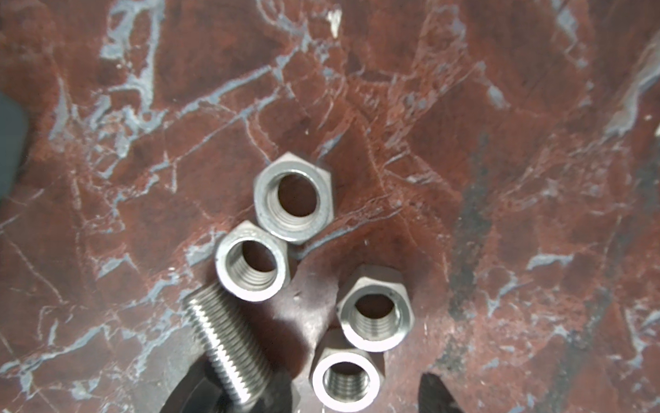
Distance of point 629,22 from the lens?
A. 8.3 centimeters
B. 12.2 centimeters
A. 8.3 centimeters
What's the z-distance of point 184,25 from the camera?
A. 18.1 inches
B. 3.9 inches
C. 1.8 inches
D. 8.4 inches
B. 3.9 inches
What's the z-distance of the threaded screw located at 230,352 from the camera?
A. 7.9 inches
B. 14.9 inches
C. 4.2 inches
C. 4.2 inches
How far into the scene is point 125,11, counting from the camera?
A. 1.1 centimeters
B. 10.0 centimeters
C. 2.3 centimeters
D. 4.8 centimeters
B. 10.0 centimeters
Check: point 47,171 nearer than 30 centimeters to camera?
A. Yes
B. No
A. Yes
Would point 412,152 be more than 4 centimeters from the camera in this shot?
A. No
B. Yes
B. Yes
